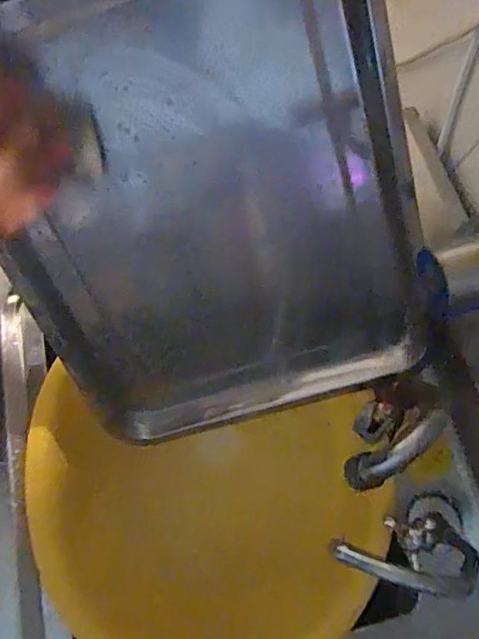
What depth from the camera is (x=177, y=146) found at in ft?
1.149

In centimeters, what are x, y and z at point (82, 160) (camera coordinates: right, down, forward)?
(-12.5, -12.8, 34.5)

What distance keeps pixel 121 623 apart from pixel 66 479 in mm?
131

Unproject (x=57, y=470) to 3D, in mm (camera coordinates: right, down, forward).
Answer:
(-184, 143, 494)

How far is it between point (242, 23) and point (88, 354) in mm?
317

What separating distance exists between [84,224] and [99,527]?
300 mm

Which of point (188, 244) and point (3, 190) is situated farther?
point (188, 244)

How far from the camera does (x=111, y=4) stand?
11.17 inches

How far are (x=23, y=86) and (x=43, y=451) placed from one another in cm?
35.2

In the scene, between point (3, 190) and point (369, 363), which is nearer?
point (3, 190)

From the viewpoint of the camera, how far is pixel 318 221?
0.404m

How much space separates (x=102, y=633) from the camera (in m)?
0.457

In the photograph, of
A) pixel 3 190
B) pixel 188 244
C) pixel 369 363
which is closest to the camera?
pixel 3 190

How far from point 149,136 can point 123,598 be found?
0.412m

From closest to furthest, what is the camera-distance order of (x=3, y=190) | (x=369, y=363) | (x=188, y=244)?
(x=3, y=190)
(x=188, y=244)
(x=369, y=363)

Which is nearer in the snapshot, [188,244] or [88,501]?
[188,244]

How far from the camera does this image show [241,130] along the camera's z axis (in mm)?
348

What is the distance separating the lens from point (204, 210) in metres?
0.392

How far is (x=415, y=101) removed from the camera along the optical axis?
1.428 ft

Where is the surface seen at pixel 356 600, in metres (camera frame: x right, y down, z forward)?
(0.103, 0.243, 0.477)

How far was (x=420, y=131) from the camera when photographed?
0.427 metres

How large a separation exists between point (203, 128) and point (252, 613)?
43.1cm

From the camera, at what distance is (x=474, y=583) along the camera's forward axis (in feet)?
1.539
